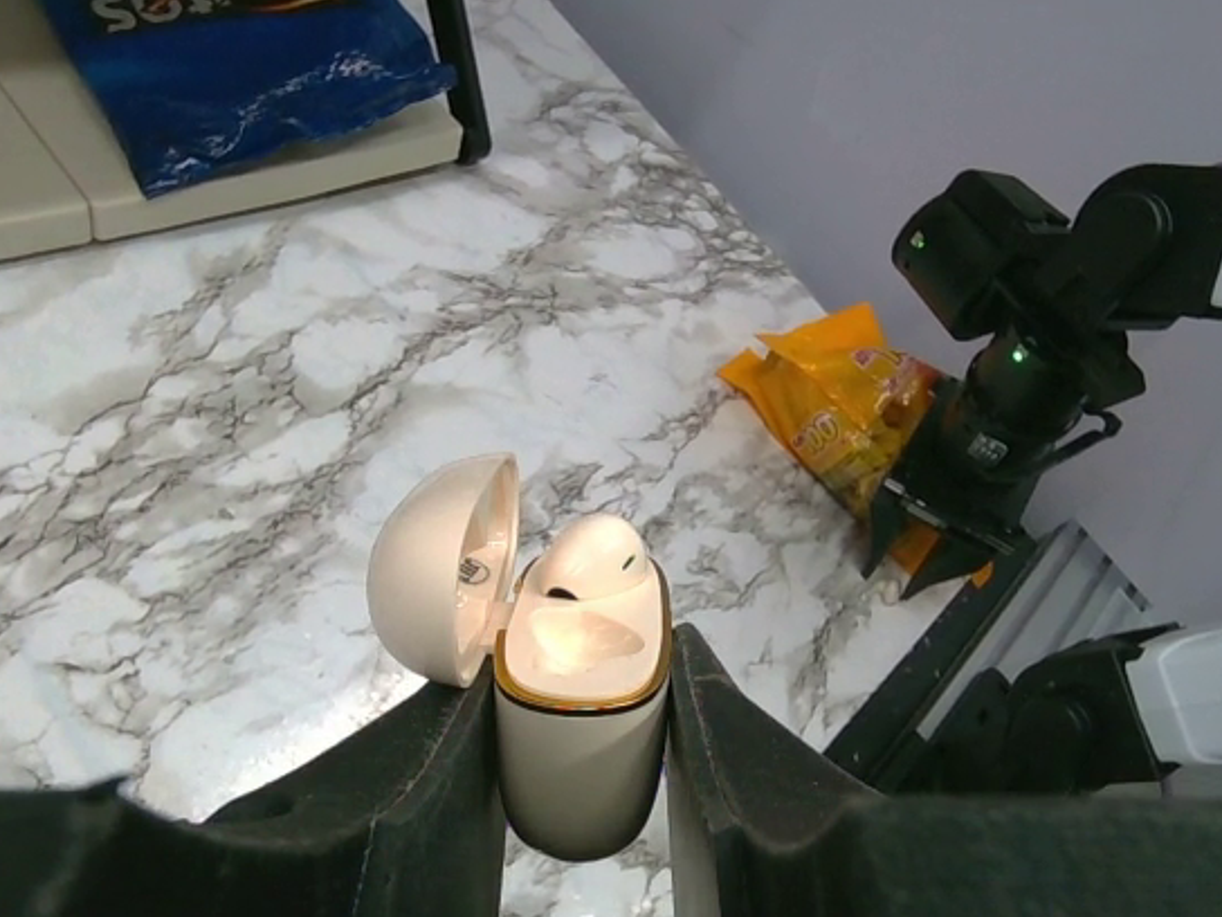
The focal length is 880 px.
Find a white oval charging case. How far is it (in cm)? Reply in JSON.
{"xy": [580, 666], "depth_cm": 11.1}
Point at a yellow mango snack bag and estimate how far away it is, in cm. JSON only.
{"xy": [843, 398], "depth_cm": 56.3}
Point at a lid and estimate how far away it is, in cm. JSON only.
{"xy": [439, 567], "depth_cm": 10.6}
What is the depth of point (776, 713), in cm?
49.0
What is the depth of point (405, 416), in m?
0.474
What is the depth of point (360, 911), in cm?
5.9
